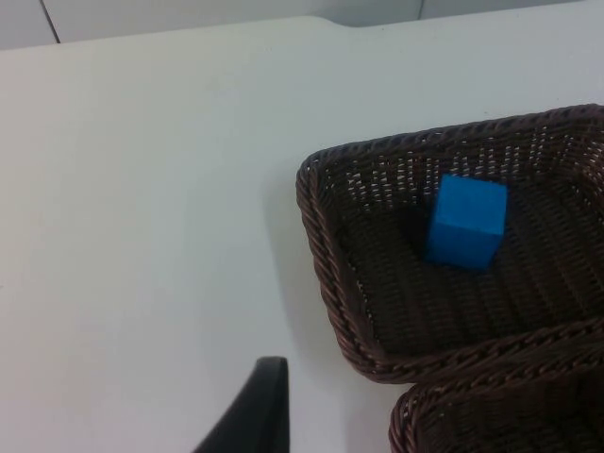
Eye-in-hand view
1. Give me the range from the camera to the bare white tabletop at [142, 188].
51.5 cm
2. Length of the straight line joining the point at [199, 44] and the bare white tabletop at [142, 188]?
18.9 cm
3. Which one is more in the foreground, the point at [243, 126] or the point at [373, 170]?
the point at [373, 170]
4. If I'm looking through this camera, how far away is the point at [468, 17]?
64.7 cm
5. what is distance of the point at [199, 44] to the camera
61.2 cm
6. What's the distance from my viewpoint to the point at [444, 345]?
43.1 cm
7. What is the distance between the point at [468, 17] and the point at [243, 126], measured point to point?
29.2 cm
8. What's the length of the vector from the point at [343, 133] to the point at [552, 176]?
19.1 cm
